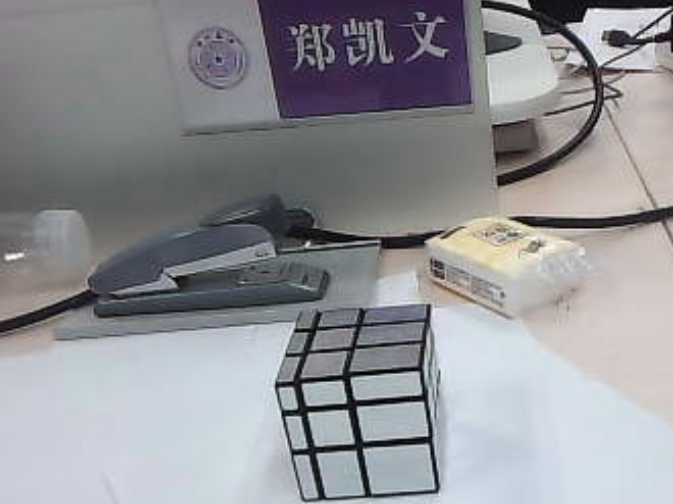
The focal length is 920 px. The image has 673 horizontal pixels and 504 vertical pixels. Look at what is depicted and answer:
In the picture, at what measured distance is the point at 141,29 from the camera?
57.9 cm

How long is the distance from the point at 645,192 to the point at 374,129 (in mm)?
194

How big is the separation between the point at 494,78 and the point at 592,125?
87 mm

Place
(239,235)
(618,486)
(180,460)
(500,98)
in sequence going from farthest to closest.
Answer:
(500,98)
(239,235)
(180,460)
(618,486)

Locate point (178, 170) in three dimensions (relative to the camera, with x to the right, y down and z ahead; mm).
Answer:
(-101, -52, 616)

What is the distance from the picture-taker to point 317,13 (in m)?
0.558

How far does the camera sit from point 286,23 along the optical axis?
563mm

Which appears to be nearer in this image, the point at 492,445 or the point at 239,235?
the point at 492,445

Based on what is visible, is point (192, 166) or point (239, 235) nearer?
point (239, 235)

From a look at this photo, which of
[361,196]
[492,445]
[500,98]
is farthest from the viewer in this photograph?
[500,98]

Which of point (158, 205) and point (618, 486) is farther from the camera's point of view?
point (158, 205)

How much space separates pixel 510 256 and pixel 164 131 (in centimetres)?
24.3

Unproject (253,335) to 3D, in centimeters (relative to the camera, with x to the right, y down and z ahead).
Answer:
(-4.6, 4.7, 52.0)

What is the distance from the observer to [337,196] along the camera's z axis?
61.0cm

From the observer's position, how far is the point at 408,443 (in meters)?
0.357

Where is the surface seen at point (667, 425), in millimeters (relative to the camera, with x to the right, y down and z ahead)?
(141, 74, 381)

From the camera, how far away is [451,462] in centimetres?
38.3

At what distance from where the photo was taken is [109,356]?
1.722 feet

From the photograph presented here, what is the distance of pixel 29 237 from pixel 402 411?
1.123 feet

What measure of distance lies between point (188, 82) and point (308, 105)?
0.074 m

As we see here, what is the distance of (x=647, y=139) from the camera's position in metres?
0.715

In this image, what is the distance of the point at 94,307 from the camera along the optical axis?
0.579 meters

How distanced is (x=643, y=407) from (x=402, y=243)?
23.4cm
